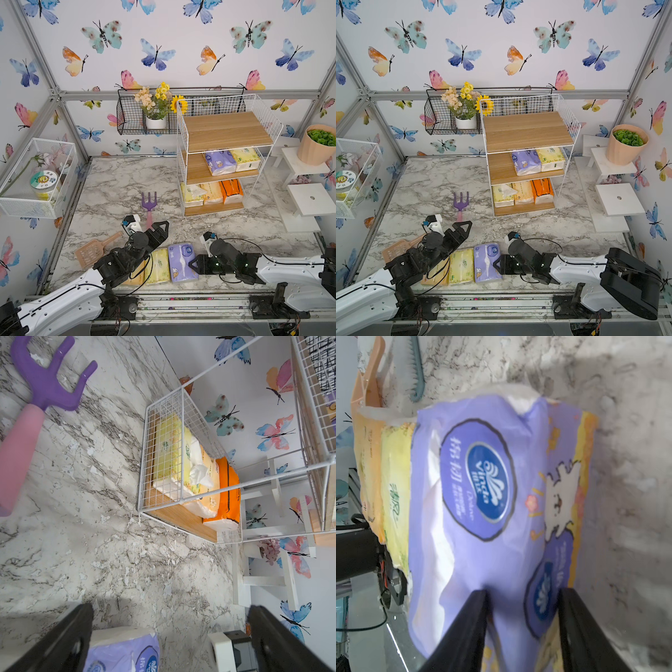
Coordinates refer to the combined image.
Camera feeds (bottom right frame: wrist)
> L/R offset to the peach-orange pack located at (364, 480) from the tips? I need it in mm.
left: 162 mm
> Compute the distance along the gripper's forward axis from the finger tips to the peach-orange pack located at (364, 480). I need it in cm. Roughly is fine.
approximately 13 cm
